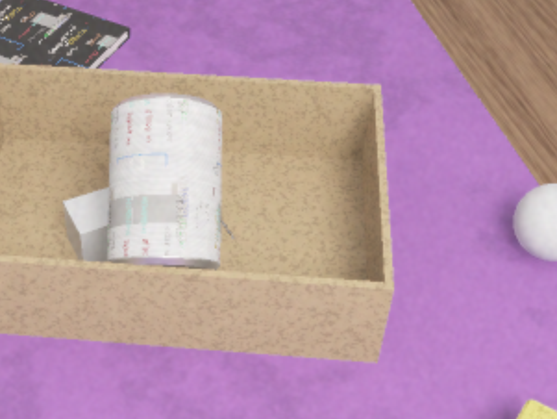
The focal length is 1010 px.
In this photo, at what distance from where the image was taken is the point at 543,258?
73.5cm

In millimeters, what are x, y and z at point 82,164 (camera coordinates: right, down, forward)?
(-155, -36, 788)

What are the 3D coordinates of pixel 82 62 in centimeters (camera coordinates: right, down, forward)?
(-17.1, -12.9, 86.7)

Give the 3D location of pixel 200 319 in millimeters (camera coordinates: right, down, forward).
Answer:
(-50, 71, 651)

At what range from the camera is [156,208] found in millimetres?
621

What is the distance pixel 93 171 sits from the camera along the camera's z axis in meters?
0.783

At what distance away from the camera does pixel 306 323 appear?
64.9 cm

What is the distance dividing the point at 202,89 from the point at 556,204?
267mm

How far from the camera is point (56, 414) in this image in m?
0.629

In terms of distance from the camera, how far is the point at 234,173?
0.792 m

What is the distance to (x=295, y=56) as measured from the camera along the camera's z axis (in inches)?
35.74

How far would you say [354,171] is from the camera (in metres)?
0.802

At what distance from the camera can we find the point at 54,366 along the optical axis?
2.148ft
